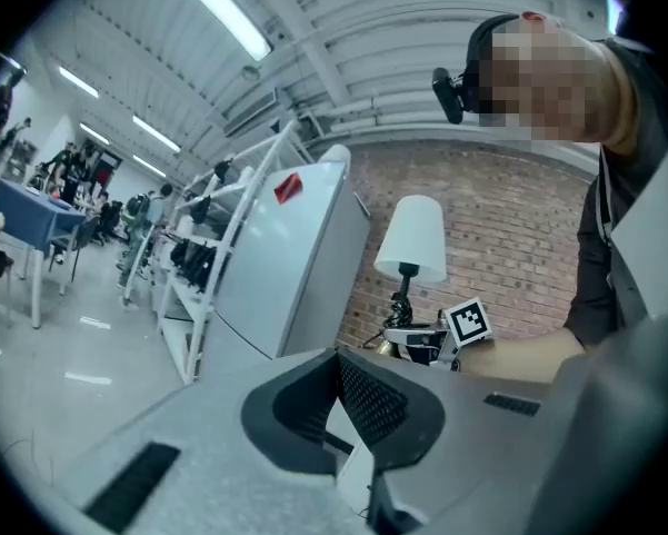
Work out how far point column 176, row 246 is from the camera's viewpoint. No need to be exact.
113 cm
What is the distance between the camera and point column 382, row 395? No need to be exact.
7 cm
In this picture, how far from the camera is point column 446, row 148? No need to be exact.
109 cm
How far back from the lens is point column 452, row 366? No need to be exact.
24 cm
